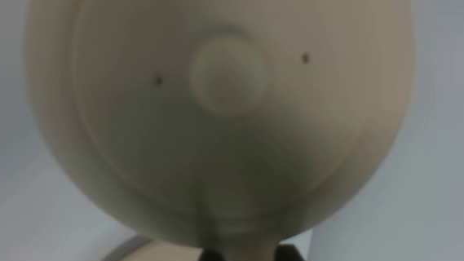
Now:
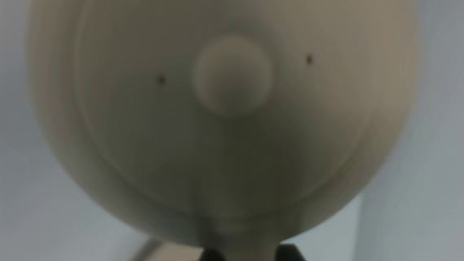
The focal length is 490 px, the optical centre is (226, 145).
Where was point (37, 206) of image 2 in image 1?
out of view
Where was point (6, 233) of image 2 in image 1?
out of view
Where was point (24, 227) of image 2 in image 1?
out of view
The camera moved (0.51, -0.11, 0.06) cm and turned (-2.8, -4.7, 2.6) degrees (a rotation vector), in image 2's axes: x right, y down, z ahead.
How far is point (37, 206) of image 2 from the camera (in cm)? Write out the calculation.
Same point in image 1: out of view, so can't triangulate
Depth by eye ≈ 21.8 cm
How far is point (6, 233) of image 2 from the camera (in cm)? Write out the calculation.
Same point in image 1: out of view, so can't triangulate
Depth by eye ≈ 21.2 cm
